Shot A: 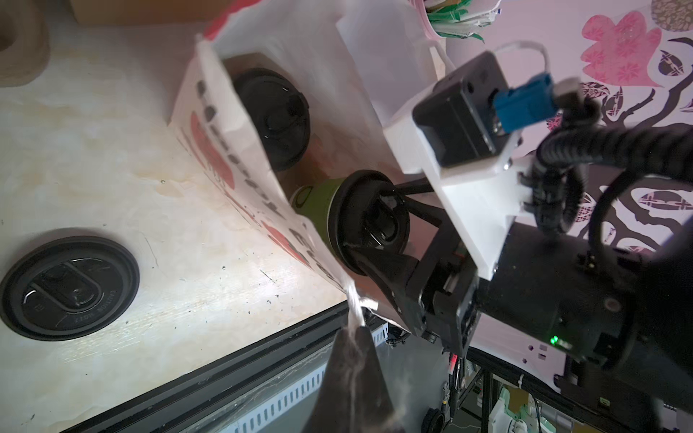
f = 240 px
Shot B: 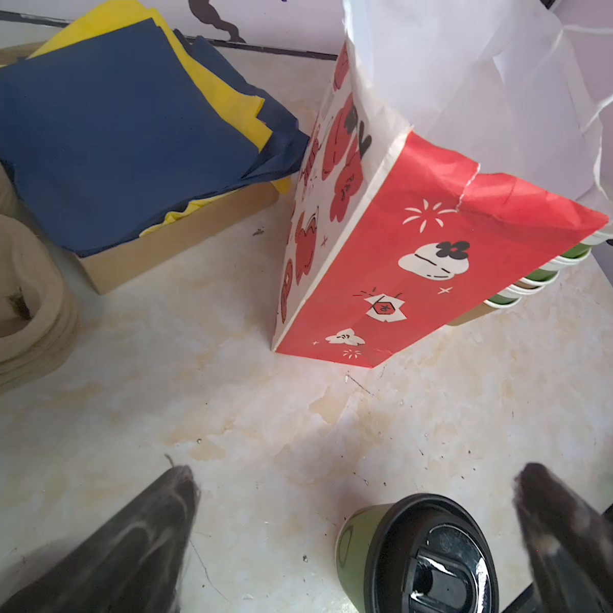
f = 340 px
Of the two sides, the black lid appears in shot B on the right.
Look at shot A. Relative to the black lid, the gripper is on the right.
